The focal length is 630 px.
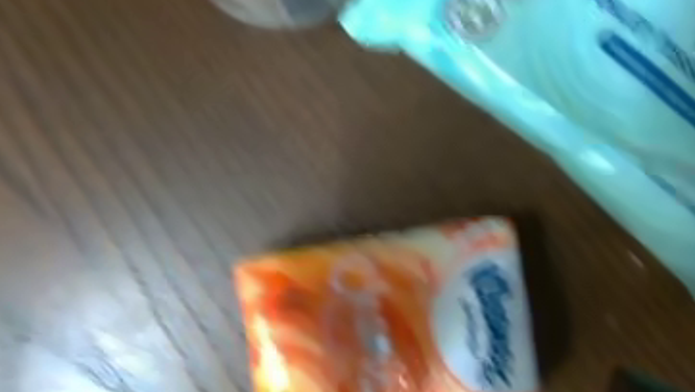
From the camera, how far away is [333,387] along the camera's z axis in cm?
15.7

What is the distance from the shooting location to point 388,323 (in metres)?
0.158

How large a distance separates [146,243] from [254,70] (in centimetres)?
6.3

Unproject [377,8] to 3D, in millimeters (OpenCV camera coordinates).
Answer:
(7, -50, 169)

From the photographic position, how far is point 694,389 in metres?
0.182

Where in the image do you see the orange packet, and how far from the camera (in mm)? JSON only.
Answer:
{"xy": [390, 356], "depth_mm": 157}

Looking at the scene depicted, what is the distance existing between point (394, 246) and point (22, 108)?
0.129m

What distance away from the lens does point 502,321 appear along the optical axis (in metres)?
0.155

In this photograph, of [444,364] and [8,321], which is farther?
[8,321]

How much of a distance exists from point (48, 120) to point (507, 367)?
15.5 centimetres

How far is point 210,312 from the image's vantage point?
189 millimetres

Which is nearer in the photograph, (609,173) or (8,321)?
(609,173)

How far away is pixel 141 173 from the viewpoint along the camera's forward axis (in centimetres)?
19.1

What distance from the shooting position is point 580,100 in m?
0.158

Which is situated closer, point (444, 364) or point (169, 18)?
point (444, 364)

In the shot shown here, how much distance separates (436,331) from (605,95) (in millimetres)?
70

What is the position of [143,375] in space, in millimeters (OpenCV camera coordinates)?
(-65, 57, 189)

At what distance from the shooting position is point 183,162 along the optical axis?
0.190m
